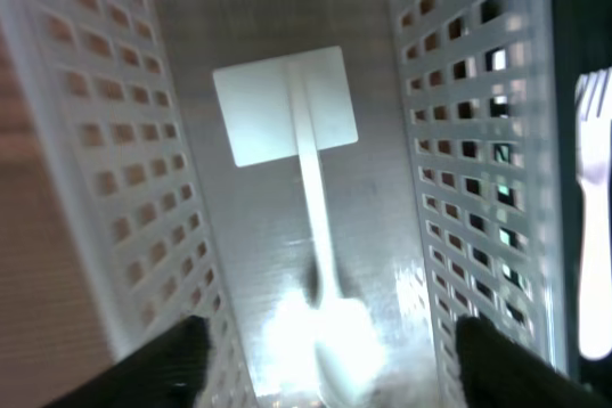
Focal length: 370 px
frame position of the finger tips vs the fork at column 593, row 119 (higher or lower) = lower
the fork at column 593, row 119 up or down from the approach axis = up
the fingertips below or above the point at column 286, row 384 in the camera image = above
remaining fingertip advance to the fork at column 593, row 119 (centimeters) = 11
